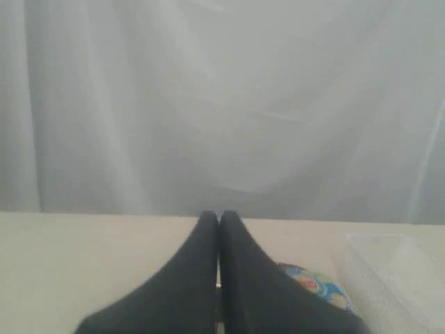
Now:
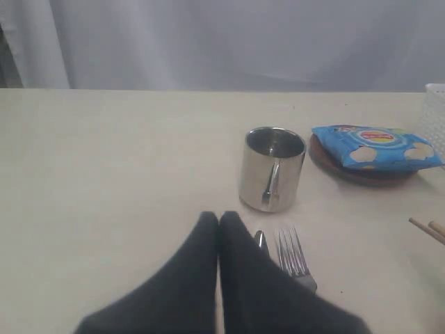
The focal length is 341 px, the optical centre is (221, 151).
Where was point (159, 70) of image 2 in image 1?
[127, 182]
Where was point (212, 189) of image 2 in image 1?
out of view
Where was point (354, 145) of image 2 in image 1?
hidden
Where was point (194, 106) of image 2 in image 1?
[154, 234]
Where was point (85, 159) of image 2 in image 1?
[47, 300]
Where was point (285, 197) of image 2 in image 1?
out of view
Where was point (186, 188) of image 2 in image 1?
out of view
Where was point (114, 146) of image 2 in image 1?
[75, 284]
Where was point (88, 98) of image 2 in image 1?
[57, 222]
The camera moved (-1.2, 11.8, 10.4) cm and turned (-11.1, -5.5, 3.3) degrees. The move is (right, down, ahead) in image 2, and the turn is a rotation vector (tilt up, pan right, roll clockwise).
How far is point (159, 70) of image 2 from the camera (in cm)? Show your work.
In image 1: (127, 182)
Lens distortion: small
Without the rotation = (127, 182) rotated by (11.1, 5.5, -3.3) degrees = (162, 120)
Shift in y = 120 - 70 = 50 px
Pixels from centre = 120 - 151 = -31 px
Depth = (focal length * move down - pixels from centre * move ahead) / shift = (341 * 11.8 - (-31) * 10.4) / 50 = (4023.8 - (-322.4)) / 50 = 4346.2 / 50 = 86.9 cm
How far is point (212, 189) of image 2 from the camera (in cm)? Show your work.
In image 1: out of view, so can't triangulate
Depth ~ 41.9 cm
